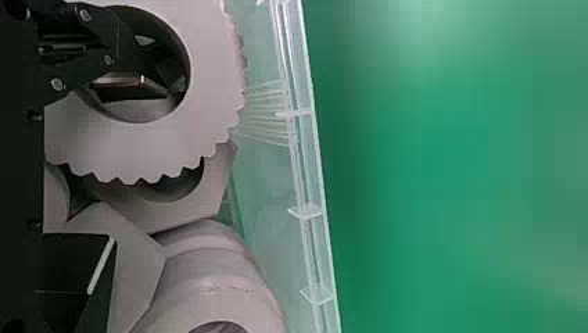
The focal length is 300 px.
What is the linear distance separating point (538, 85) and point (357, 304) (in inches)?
14.01

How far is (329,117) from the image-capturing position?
12.54 inches

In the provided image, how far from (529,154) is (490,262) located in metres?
0.154

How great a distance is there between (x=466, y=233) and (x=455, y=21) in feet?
0.847

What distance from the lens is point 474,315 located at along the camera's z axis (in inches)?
15.94

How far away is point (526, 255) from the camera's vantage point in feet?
1.379

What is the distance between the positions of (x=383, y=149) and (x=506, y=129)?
18.2 centimetres

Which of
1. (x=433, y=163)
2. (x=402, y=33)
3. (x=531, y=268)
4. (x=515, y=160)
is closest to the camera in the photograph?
(x=402, y=33)

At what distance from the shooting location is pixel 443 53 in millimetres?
337

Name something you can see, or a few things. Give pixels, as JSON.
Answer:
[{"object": "toothed gray ring", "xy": [215, 90]}]

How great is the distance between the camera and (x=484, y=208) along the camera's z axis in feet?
1.271

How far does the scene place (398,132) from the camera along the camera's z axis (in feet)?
1.085

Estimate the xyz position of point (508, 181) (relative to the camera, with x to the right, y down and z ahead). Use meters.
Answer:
(0.282, 0.016, 0.393)

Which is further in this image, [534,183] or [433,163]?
[534,183]

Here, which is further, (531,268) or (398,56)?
(531,268)

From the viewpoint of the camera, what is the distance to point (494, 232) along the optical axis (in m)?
0.398

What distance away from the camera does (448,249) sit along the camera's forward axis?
14.67 inches

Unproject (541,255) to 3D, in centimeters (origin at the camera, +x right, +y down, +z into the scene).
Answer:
(35.3, 12.5, 42.5)
